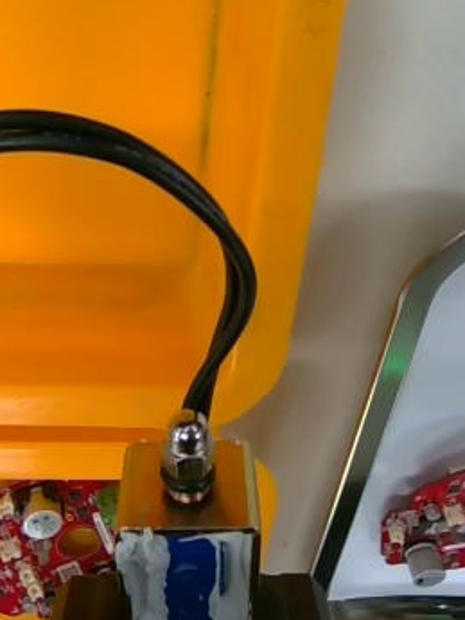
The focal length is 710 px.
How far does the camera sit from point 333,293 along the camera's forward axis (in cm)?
28.3

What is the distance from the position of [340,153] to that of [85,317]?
0.349 ft

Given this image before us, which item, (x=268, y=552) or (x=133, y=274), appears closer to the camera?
(x=133, y=274)

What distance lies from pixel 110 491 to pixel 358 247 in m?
0.150

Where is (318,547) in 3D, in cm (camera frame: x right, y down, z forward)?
(3.8, 10.6, 32.6)

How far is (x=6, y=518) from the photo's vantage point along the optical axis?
30.1 centimetres

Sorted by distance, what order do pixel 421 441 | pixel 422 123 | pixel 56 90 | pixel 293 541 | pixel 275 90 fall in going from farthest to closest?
pixel 293 541 > pixel 421 441 > pixel 422 123 > pixel 56 90 > pixel 275 90

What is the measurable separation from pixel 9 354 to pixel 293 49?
0.124 m

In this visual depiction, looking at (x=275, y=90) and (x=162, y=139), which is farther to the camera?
(x=162, y=139)

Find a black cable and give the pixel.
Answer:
(51,139)

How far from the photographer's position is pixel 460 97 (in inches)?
9.69

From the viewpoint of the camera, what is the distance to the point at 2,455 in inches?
8.56

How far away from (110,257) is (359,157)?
0.320ft

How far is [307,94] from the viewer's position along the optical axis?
6.61 inches

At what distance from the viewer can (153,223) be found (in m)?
0.253

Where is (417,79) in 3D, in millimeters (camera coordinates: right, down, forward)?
(63, -79, 241)

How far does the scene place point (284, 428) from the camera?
31.8cm

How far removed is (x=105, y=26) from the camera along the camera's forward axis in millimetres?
214
